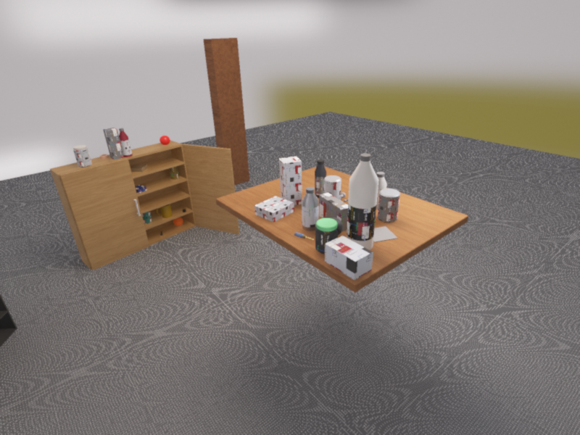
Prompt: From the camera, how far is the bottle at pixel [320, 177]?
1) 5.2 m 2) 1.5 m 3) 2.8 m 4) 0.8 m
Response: 2)

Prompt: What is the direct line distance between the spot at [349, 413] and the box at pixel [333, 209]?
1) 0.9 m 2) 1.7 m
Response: 1)

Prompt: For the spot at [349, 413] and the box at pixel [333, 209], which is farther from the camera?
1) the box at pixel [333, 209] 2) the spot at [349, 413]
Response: 2)

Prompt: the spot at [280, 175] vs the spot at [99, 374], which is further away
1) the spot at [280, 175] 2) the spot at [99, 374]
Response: 2)

